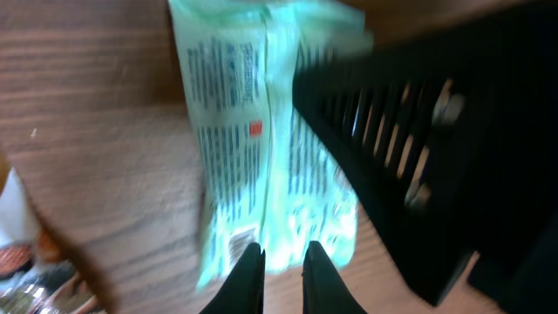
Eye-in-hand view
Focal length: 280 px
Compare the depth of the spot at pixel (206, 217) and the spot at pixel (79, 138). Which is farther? The spot at pixel (206, 217).
